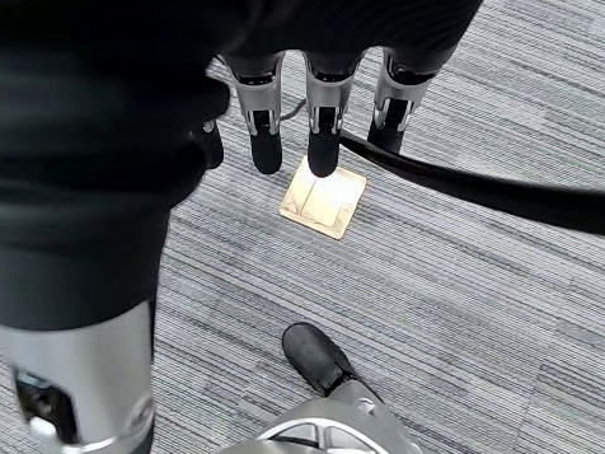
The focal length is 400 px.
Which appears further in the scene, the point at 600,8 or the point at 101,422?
the point at 600,8

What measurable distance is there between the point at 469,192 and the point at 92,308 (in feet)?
0.22

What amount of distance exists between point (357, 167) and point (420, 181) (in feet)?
1.85

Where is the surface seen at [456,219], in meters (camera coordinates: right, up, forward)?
(0.239, 0.011, 0.631)

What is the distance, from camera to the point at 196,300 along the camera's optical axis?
594mm

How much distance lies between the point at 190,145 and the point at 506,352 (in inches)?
25.21

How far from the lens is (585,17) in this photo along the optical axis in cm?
72.9

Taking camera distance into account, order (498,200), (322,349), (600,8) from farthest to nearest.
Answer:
(600,8)
(322,349)
(498,200)

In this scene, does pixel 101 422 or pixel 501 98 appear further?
pixel 501 98

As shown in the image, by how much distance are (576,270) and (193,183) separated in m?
0.70

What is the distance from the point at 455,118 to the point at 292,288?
1.277 feet

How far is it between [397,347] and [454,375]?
0.297ft

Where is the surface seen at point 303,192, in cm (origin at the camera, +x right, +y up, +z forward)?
(0.0, 5.2, 61.8)

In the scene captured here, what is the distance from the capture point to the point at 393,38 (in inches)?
3.34

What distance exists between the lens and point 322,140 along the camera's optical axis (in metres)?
0.19

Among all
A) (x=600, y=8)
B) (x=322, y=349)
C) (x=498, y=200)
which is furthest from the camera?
(x=600, y=8)

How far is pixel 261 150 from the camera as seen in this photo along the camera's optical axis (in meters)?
0.19

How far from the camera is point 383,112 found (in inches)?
6.82

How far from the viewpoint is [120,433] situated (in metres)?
0.07

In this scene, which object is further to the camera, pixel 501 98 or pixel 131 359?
pixel 501 98

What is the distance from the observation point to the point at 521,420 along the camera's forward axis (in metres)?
0.56

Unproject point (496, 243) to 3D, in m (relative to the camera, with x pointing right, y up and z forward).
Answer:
(0.297, -0.026, 0.622)

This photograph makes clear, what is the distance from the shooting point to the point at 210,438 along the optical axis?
0.54 meters
